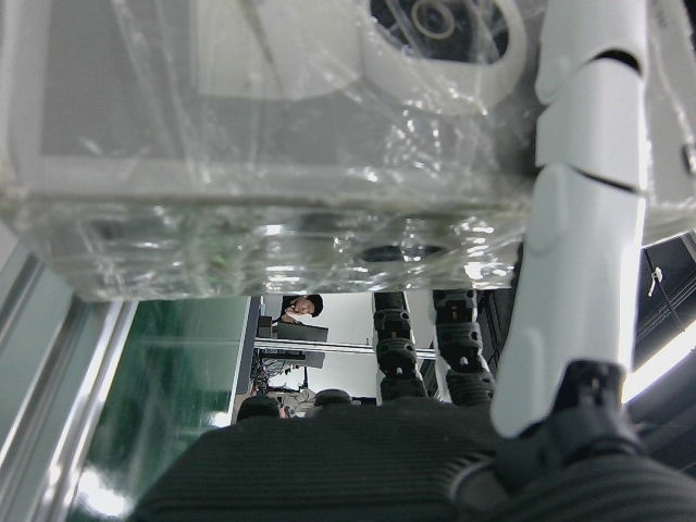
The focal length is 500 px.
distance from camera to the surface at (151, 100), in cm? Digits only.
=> 12
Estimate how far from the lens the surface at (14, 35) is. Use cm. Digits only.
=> 12
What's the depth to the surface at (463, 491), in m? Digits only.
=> 0.10
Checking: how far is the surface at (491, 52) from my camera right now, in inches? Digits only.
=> 6
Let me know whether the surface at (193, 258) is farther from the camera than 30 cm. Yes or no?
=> No.
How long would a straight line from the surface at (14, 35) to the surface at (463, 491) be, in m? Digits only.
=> 0.14
